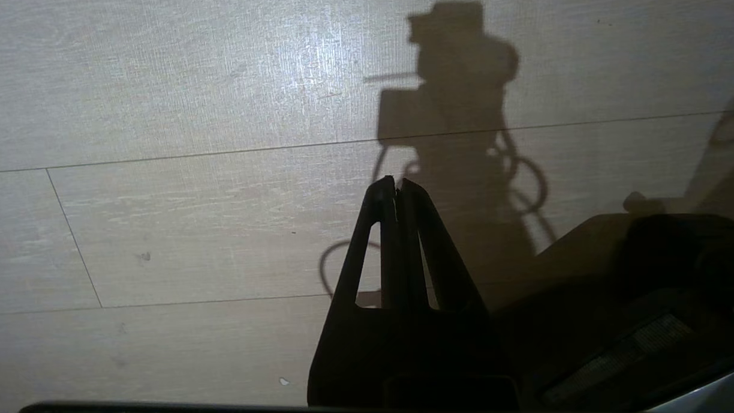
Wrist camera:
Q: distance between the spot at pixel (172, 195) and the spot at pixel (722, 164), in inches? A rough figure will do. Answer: About 25in apart.
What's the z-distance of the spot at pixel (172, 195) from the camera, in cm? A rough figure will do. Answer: Approximately 46cm.
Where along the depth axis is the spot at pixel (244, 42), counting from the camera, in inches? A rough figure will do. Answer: That's 15in.
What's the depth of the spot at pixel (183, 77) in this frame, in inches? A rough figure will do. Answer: 16in from the camera.
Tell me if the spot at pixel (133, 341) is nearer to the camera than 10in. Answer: No
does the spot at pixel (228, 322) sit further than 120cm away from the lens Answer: No
